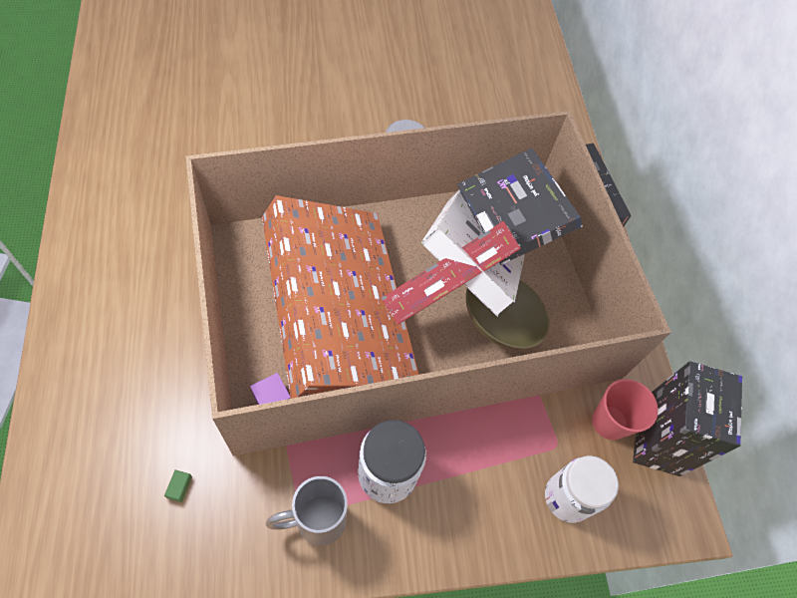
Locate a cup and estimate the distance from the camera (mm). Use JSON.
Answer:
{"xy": [625, 410], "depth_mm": 979}

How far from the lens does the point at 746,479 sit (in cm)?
111.2

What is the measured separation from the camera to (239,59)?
127.6 centimetres

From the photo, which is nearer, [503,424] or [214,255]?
[503,424]

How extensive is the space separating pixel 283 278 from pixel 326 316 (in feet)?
0.276

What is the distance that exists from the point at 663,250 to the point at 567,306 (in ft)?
1.283

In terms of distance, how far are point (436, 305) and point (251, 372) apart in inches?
12.13

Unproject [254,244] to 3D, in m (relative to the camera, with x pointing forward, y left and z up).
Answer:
(1.077, 0.238, 0.090)

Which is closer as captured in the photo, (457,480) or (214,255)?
(457,480)

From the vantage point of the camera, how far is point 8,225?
2.062 metres

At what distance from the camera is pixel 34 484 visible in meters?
0.875

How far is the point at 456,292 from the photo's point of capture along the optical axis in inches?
41.93

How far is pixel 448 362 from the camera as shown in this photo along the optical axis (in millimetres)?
1005

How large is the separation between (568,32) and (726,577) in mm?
1513

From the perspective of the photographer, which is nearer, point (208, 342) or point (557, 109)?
point (208, 342)

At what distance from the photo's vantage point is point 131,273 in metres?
1.036

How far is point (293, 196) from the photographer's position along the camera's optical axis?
107.1 cm

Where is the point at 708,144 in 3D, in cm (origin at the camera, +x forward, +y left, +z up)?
(116.1, -55.3, 27.6)

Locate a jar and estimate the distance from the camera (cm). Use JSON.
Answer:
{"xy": [581, 489], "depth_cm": 82.4}
